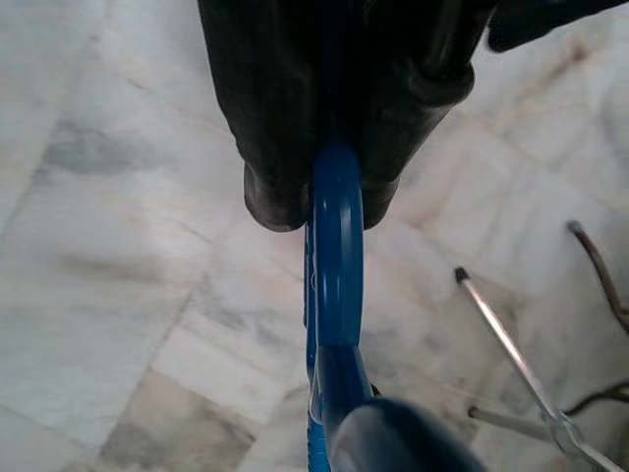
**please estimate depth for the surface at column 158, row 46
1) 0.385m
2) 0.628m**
2

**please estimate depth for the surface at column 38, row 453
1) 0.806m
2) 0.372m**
1

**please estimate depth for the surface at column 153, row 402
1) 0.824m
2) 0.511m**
1

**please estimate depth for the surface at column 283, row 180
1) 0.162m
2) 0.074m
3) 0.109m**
2

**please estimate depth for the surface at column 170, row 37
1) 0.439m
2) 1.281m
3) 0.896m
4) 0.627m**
4

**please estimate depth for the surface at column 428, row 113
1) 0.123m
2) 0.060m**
2

